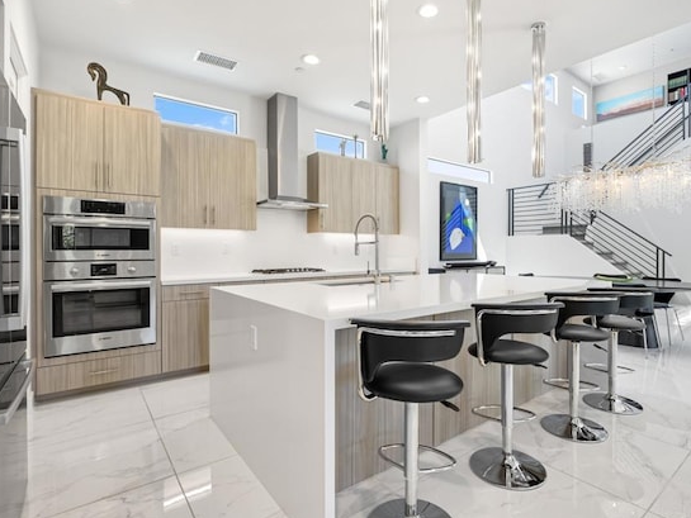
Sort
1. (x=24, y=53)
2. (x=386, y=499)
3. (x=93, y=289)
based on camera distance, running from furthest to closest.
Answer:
(x=93, y=289)
(x=24, y=53)
(x=386, y=499)

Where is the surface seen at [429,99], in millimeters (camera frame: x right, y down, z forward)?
(1103, -2089, 5053)

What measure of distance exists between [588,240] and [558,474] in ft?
26.7

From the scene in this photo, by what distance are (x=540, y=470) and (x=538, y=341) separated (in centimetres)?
130

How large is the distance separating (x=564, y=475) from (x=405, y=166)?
4.71 meters

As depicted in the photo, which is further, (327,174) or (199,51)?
(327,174)

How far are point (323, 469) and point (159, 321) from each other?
2823 millimetres

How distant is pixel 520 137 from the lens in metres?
8.74

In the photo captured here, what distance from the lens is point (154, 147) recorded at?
3.84m

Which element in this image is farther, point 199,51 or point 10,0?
point 199,51

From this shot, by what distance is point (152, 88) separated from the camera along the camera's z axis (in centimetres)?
444

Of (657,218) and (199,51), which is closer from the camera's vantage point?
(199,51)

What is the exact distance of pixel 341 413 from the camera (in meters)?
2.04

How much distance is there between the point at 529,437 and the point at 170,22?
14.1 ft

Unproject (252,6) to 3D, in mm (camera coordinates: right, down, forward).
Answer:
(-740, -2040, 3205)

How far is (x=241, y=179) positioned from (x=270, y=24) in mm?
1693

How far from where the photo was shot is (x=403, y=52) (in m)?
3.86

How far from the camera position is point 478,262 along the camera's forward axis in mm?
6759

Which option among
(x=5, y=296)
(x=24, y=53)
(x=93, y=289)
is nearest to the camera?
(x=5, y=296)

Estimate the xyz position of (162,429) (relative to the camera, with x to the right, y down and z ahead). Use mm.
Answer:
(-1279, 1207, 2862)

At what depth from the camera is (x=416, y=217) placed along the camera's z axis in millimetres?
5830

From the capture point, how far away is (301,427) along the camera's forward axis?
176 centimetres

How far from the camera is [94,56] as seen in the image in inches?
160
